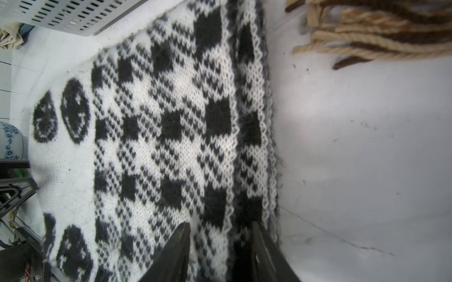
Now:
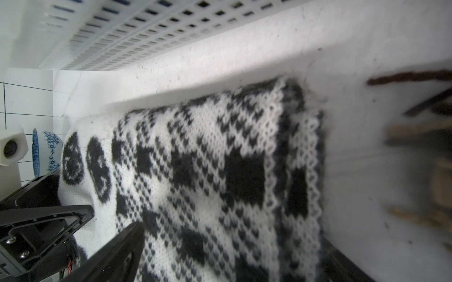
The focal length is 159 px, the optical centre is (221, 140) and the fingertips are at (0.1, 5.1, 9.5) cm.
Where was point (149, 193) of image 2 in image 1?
[131, 98]
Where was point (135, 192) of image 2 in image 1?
[116, 108]
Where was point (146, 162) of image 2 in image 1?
[127, 70]
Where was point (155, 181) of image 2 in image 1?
[136, 83]
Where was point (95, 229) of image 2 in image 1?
[69, 178]
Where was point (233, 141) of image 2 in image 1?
[198, 11]
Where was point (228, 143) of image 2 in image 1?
[195, 13]
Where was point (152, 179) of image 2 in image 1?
[133, 83]
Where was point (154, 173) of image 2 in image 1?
[135, 76]
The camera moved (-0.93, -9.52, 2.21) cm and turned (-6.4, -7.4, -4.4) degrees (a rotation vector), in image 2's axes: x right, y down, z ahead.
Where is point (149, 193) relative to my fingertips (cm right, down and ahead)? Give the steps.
In image 1: (131, 98)
Lens distortion: small
With the camera's turn undone = (131, 98) rotated by (6.4, 7.4, 4.4) degrees = (158, 76)
Disparity in y = 76 - 193 = -117 px
Pixels from centre = 76 - 140 = -64 px
Depth = (focal length * move down - pixels from centre * move ahead) / disparity = (159 * (-9.52) - (-64) * 2.21) / (-117) = (-1513.68 - (-141.44)) / (-117) = -1372.24 / (-117) = 11.7 cm
Right of the camera ≈ -5.3 cm
Down from the camera ≈ 3.6 cm
From the fingertips = (right, down, depth) - fingertips = (-5.3, 3.6, 11.7) - (0.1, 5.1, 9.5) = (-5.4, -1.5, 2.2) cm
Between the fingers? no
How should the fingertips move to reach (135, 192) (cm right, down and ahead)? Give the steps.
In image 1: (116, 108)
Lens distortion: small
With the camera's turn undone = (116, 108) rotated by (6.4, 7.4, 4.4) degrees = (144, 85)
Disparity in y = 85 - 192 = -107 px
Pixels from centre = 85 - 140 = -55 px
Depth = (focal length * move down - pixels from centre * move ahead) / disparity = (159 * (-9.52) - (-55) * 2.21) / (-107) = (-1513.68 - (-121.55)) / (-107) = -1392.13 / (-107) = 13.0 cm
Right of the camera ≈ -7.1 cm
Down from the camera ≈ 4.0 cm
From the fingertips = (right, down, depth) - fingertips = (-7.1, 4.0, 13.0) - (0.1, 5.1, 9.5) = (-7.2, -1.1, 3.5) cm
Between the fingers? no
